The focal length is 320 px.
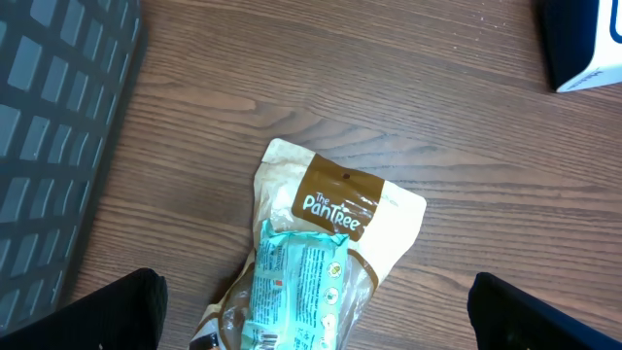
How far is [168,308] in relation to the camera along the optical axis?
11.50 inches

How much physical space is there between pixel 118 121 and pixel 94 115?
0.237ft

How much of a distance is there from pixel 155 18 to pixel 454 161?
33.0 centimetres

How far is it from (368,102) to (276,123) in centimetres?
9.5

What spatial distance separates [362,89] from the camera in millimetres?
318

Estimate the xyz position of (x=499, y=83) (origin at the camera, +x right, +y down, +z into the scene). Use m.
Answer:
(0.196, -0.097, 0.328)

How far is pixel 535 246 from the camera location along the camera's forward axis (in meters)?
0.32

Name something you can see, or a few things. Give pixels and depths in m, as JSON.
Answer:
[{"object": "PanTree bag", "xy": [334, 210], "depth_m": 0.272}]

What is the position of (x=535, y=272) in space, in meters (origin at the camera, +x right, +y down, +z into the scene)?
(0.226, 0.098, 0.317)

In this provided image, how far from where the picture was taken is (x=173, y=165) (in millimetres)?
301

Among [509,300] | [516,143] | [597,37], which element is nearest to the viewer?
[509,300]

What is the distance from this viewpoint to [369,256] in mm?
279

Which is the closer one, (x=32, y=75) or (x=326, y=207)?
(x=32, y=75)

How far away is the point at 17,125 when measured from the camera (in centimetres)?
16.5

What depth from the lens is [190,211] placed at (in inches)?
11.78

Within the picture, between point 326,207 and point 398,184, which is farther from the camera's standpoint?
point 398,184

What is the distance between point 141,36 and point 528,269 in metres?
0.43

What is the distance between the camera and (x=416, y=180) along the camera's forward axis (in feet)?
1.03
